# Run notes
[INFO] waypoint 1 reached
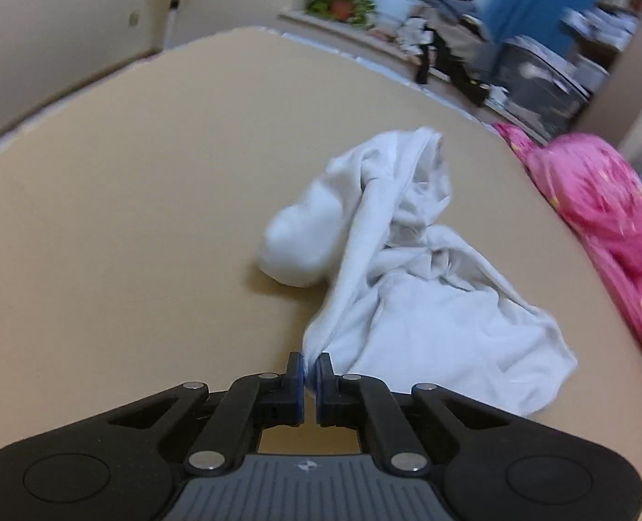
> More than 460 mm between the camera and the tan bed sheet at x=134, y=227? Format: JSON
{"result": false}
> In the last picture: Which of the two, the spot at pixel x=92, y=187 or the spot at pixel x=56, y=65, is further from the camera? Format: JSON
{"result": "spot at pixel x=56, y=65"}
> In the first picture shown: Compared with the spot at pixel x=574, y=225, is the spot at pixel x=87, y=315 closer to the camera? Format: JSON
{"result": true}
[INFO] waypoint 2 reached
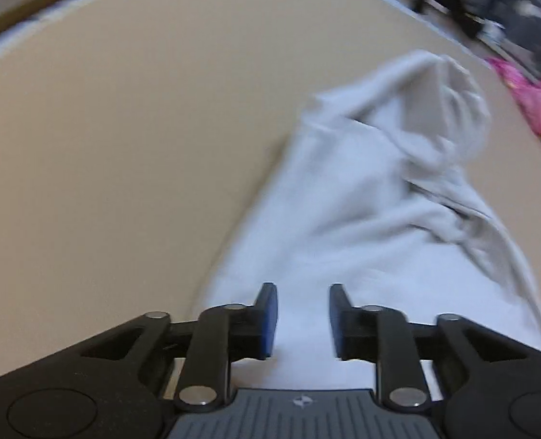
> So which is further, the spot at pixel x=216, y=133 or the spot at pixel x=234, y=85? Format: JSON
{"result": "spot at pixel x=234, y=85"}
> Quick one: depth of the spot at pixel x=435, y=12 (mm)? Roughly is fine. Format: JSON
{"result_mm": 1632}
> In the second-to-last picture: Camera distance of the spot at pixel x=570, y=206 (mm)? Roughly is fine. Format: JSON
{"result_mm": 938}
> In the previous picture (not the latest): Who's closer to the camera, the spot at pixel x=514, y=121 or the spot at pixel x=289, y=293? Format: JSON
{"result": "spot at pixel x=289, y=293"}
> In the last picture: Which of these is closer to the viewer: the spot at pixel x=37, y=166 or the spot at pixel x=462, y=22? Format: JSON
{"result": "spot at pixel x=37, y=166"}
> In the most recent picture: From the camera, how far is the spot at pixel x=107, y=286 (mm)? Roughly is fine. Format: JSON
{"result_mm": 245}
